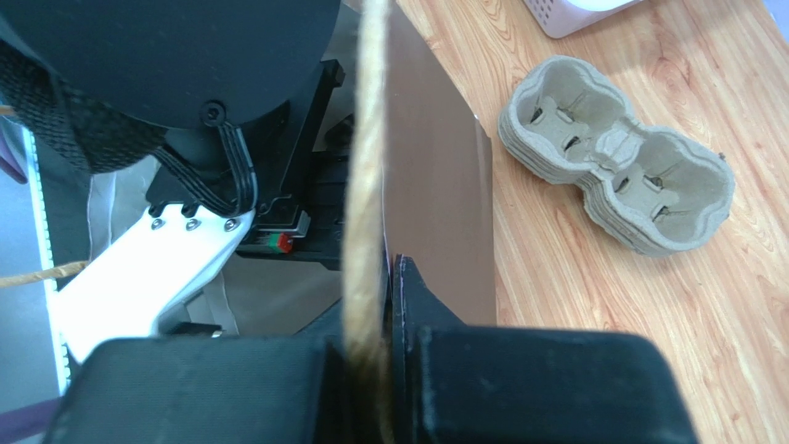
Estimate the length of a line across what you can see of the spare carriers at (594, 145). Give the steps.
True size ≈ 21.3 cm
Edges: (516, 90), (716, 230)
Size in the image = sqrt((716 - 516)^2 + (230 - 90)^2) = 244 px
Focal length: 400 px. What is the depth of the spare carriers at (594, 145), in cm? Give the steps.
Depth = focal length * true size / size in the image = 400 * 21.3 / 244 = 34.9 cm
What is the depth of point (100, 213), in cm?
39.1
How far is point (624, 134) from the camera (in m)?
0.359
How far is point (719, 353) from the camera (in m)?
0.398
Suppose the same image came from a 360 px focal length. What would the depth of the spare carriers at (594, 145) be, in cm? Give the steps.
Depth = focal length * true size / size in the image = 360 * 21.3 / 244 = 31.4 cm
